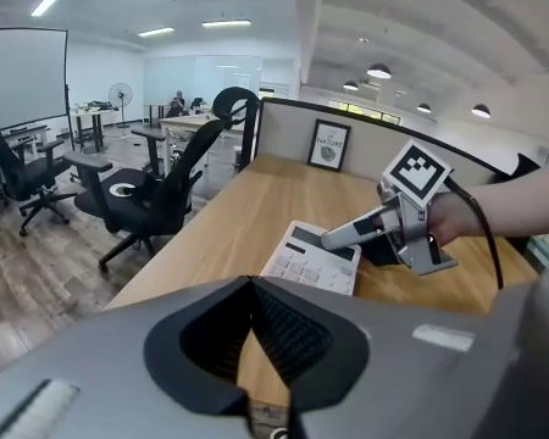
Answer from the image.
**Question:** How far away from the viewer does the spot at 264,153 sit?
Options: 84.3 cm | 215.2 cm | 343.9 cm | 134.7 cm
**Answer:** 84.3 cm

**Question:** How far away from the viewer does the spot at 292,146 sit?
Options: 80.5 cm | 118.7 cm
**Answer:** 80.5 cm

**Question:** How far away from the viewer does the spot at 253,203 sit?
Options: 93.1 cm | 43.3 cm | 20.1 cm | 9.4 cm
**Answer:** 43.3 cm

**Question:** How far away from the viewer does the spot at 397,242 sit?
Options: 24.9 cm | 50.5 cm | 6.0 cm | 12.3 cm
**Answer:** 24.9 cm

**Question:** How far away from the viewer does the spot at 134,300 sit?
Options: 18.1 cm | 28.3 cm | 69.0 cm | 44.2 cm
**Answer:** 18.1 cm

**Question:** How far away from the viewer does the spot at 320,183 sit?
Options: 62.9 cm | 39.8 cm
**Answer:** 62.9 cm

